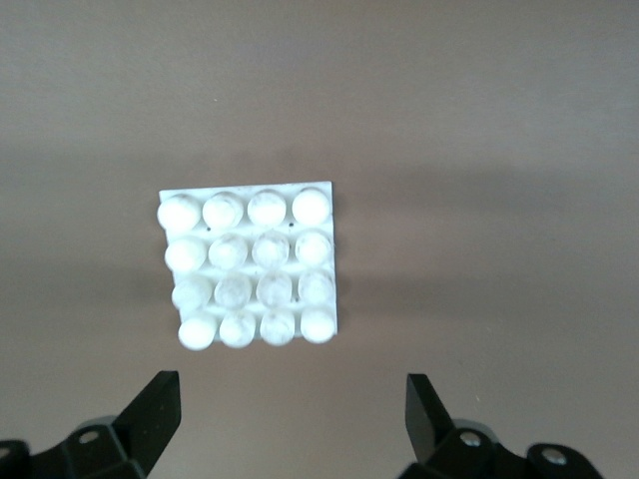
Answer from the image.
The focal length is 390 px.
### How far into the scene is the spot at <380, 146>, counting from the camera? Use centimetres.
approximately 28 centimetres

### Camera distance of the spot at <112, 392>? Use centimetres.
approximately 34 centimetres

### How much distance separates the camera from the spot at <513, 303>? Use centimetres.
approximately 32 centimetres

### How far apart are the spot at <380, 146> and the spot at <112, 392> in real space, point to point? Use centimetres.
approximately 31 centimetres

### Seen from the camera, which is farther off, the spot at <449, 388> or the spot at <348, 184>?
the spot at <449, 388>

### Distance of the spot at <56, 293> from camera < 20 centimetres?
no

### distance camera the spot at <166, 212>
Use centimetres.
approximately 27 centimetres

